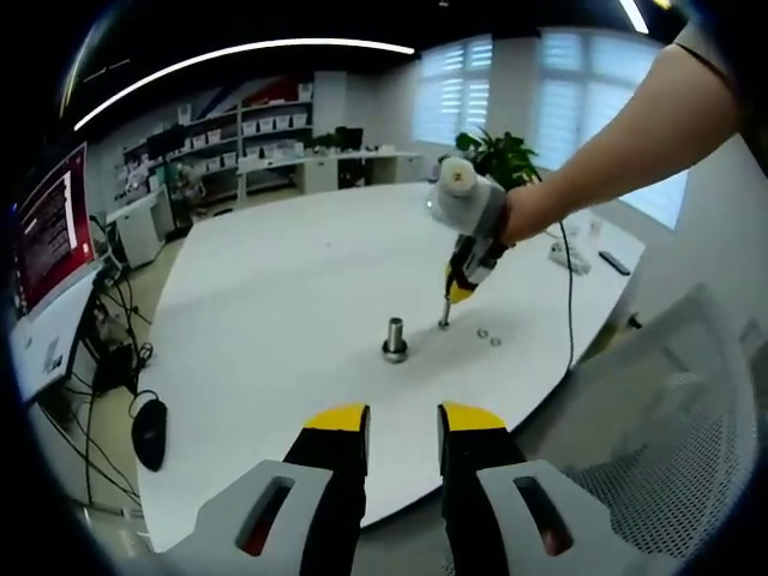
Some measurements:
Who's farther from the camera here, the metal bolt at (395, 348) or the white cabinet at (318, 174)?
The white cabinet.
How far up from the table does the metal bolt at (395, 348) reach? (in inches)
About 2.5 inches.
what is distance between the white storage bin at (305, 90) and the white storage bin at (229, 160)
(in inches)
About 80.6 inches.
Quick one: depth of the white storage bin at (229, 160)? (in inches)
About 142.2 inches.
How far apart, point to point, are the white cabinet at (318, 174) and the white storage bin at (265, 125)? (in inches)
About 105.2 inches.
